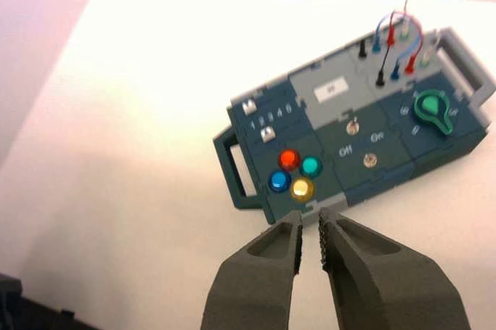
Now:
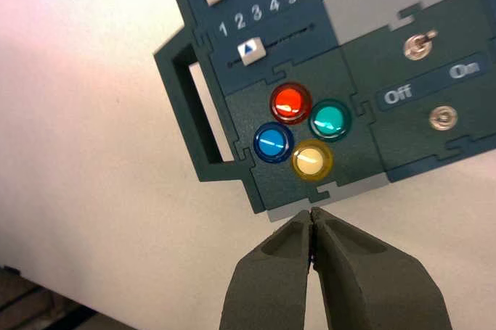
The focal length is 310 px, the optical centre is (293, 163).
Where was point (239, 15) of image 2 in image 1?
[261, 119]
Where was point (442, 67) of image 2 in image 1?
[366, 136]
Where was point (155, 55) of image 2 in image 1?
[214, 140]
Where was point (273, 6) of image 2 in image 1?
[279, 115]
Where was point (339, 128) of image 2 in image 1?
[316, 170]
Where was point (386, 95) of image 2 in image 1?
[339, 151]
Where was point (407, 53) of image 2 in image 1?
[348, 131]
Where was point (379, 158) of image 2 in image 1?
[339, 184]
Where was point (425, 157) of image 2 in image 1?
[364, 181]
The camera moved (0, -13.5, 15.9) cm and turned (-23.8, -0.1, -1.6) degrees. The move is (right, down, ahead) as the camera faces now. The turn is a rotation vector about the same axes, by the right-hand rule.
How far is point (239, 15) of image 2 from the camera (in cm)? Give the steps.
Match in image 1: (261, 119)
Lens distortion: small
With the camera's turn undone = (261, 119) rotated by (23.8, 0.1, 1.6) degrees = (260, -31)
Shift in y = -31 - 15 = -46 px
Pixels from centre = -31 - 163 = -194 px
Depth = (focal length × move down - pixels from centre × move ahead) / shift = (310 × (-13.5) - (-194) × 15.9) / (-46) = (-4185 - (-3084.6)) / (-46) = -1100.4 / (-46) = 23.9 cm
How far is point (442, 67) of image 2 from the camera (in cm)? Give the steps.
Match in image 1: (366, 136)
Lens distortion: small
With the camera's turn undone = (366, 136) rotated by (23.8, 0.1, 1.6) degrees = (379, -5)
Shift in y = -5 - 67 = -72 px
Pixels from centre = -5 - 163 = -168 px
Depth = (focal length × move down - pixels from centre × move ahead) / shift = (310 × (-13.5) - (-168) × 15.9) / (-72) = (-4185 - (-2671.2)) / (-72) = -1513.8 / (-72) = 21.0 cm
